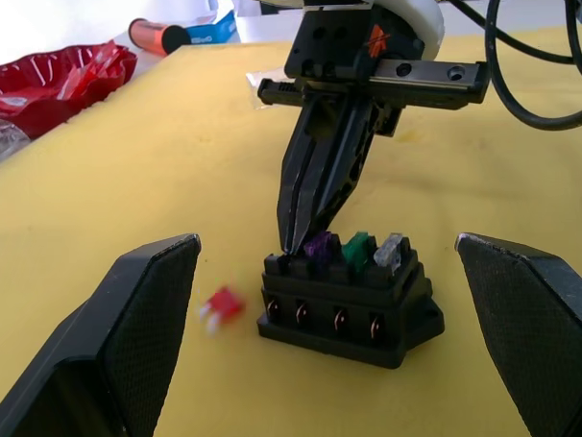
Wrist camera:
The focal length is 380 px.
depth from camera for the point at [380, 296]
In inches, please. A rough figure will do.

I'd say 6 in.

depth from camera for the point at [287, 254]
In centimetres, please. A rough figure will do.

The depth is 17 cm.

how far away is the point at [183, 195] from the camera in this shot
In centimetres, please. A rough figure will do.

The point at [183, 195] sits about 26 cm away.

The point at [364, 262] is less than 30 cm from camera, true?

yes

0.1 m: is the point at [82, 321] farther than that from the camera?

no

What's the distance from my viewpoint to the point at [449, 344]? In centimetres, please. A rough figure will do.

15 cm from the camera.

